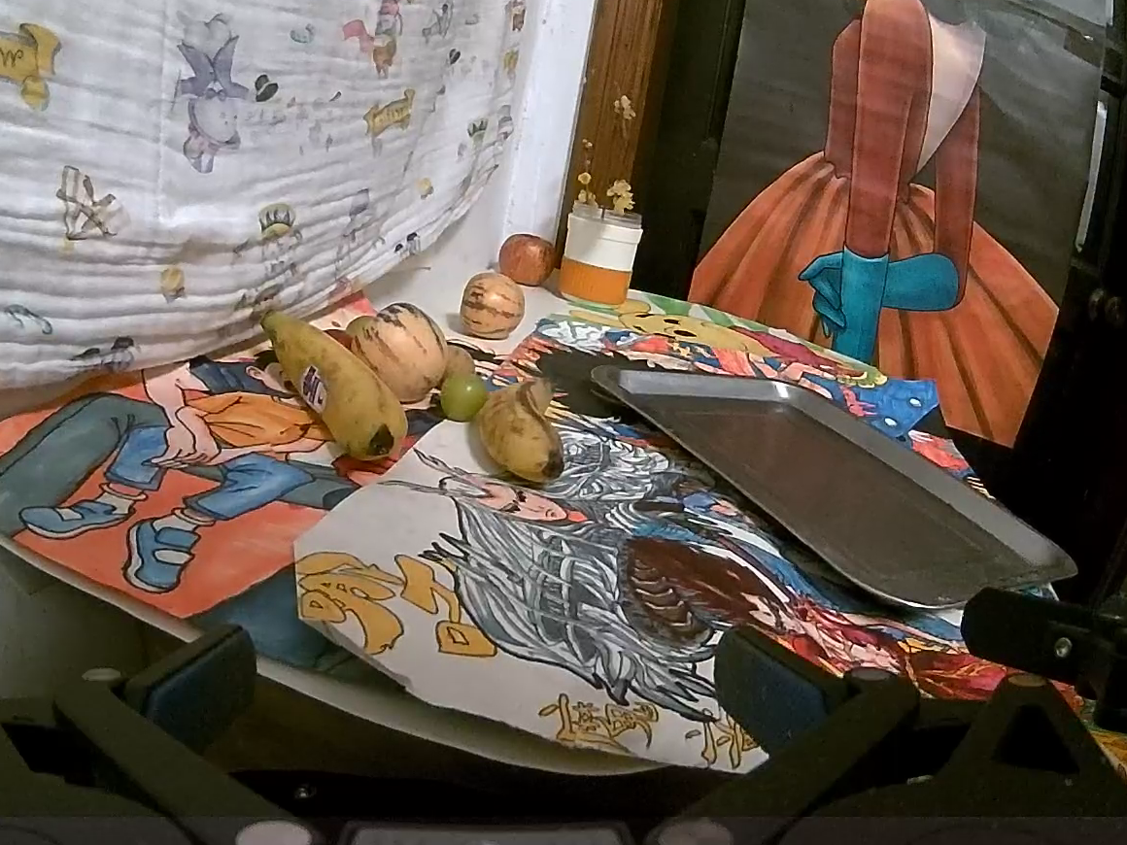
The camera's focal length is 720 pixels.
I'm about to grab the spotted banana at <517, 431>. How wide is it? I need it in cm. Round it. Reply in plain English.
Side to side, the width of the spotted banana at <517, 431> is about 3 centimeters.
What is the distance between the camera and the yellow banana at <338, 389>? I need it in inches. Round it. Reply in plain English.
The yellow banana at <338, 389> has a depth from the camera of 13 inches.
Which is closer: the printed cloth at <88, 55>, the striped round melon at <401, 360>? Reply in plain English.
Measured from the camera, the closer of the printed cloth at <88, 55> and the striped round melon at <401, 360> is the printed cloth.
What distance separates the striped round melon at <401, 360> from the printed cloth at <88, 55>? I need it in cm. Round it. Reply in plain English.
The Euclidean distance from the striped round melon at <401, 360> to the printed cloth at <88, 55> measures 21 centimeters.
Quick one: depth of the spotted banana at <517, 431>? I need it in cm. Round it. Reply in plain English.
The camera sees the spotted banana at <517, 431> at a depth of 32 centimeters.
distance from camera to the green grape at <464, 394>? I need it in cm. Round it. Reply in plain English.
In this image, the depth of the green grape at <464, 394> is roughly 37 centimeters.
